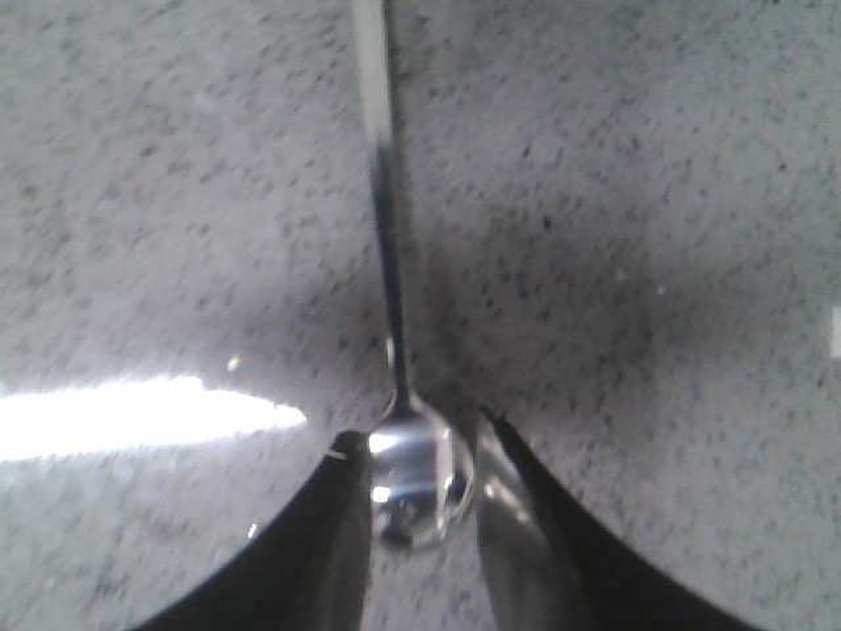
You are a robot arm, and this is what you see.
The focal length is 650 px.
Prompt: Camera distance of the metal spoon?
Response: roughly 0.184 m

